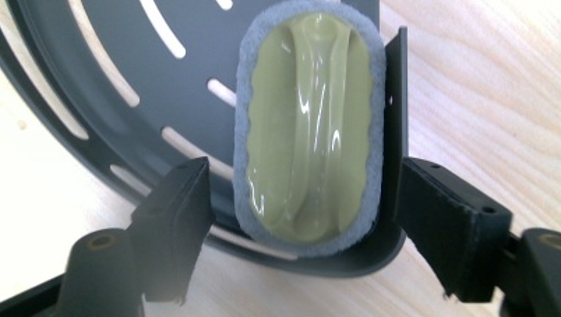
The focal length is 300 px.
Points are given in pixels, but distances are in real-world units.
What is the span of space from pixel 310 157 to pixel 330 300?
107mm

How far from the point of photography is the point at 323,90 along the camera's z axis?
0.143m

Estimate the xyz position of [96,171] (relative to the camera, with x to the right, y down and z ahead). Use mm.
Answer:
(-90, 6, 147)

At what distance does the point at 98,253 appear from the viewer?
0.060 metres

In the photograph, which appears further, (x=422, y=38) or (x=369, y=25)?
(x=422, y=38)

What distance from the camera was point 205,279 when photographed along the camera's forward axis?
0.628 feet

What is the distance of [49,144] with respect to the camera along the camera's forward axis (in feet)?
0.609

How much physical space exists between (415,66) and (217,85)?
0.403ft

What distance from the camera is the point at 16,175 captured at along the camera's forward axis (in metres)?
0.186

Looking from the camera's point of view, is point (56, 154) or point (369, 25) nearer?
point (369, 25)

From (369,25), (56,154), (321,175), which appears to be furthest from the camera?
(56,154)

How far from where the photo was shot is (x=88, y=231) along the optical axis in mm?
189

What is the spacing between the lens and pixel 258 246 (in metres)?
0.189

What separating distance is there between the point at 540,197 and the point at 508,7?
12.0 cm

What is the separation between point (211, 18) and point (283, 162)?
104 millimetres

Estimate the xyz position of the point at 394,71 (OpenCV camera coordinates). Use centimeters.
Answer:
(5.9, -4.5, 15.9)

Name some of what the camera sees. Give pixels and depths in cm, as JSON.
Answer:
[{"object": "tray", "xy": [101, 76], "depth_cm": 18.4}, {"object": "sponge", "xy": [309, 124], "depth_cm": 14.2}]

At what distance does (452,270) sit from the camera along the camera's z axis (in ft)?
0.244
